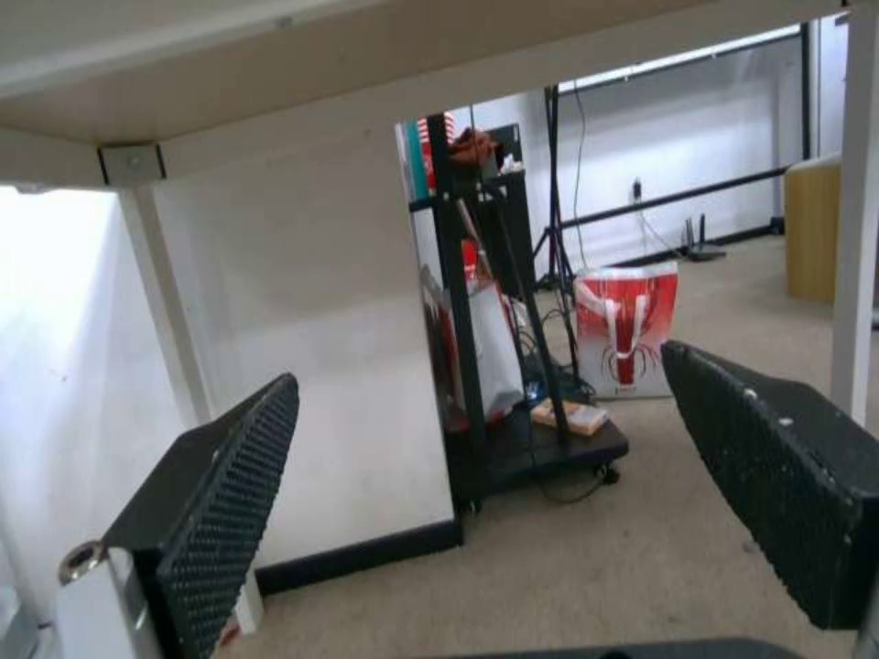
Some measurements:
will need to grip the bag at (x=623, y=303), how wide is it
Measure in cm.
26.6 cm.
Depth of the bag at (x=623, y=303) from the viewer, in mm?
1350 mm.
